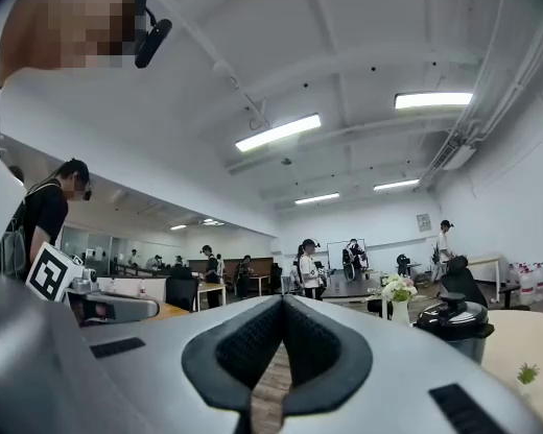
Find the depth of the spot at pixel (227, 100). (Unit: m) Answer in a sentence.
I'd estimate 2.35 m.
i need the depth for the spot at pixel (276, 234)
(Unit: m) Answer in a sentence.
It's 5.91 m away.
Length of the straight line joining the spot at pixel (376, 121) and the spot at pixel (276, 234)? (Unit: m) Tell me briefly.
approx 4.71 m
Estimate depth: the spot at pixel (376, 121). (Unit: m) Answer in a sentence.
It's 2.52 m away.
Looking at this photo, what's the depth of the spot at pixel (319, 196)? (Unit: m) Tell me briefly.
Depth: 4.25 m.
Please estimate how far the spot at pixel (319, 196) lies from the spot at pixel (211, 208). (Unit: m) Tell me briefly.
Estimated: 2.82 m.
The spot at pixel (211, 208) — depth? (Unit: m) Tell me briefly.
3.37 m.
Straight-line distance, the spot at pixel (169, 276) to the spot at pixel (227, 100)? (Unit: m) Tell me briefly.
Roughly 3.02 m.
